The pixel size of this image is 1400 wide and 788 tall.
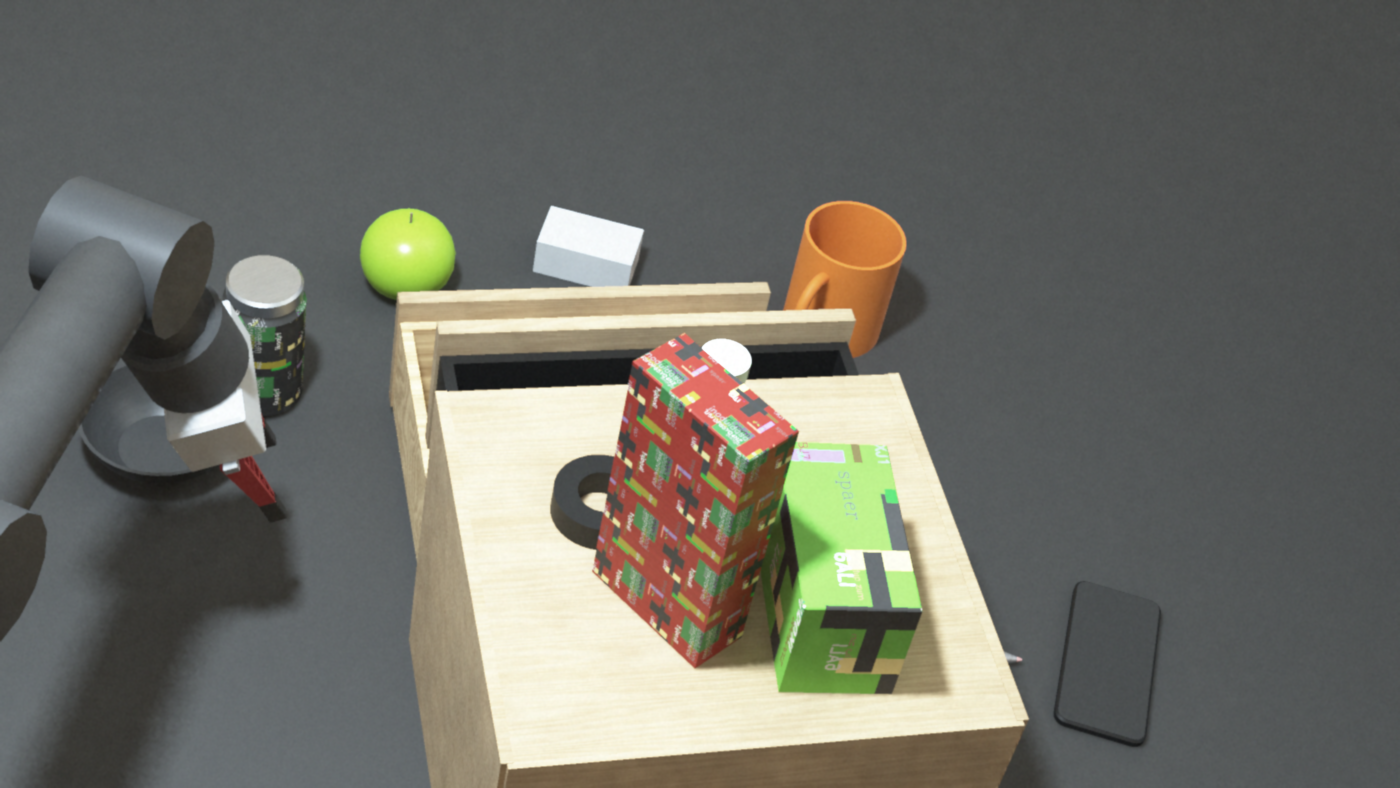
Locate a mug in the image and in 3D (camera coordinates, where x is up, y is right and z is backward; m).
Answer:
(843, 283), at (0.091, 0.118, -1.786)

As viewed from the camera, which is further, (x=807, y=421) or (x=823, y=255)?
(x=823, y=255)

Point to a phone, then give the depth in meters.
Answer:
[1108,664], 1.647 meters

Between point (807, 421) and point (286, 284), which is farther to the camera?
point (286, 284)

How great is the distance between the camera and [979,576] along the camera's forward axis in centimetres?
169.9

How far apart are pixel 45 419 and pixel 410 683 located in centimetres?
48.3

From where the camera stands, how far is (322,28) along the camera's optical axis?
80.80 inches

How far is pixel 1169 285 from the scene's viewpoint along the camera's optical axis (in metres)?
1.987

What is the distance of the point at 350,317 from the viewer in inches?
70.40

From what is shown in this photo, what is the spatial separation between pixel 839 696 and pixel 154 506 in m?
0.606

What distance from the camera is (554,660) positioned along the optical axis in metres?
1.253

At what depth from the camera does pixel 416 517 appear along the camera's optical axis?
1602 mm

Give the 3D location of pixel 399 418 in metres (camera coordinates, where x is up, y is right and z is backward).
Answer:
(-0.019, -0.232, -1.677)

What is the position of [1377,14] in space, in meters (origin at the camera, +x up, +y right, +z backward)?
(0.414, 0.739, -2.369)

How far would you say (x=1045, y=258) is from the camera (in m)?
1.986

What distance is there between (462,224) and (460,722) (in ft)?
2.154

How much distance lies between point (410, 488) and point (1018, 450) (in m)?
0.513

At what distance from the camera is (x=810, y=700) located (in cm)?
126.2

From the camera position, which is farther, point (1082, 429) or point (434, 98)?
point (434, 98)
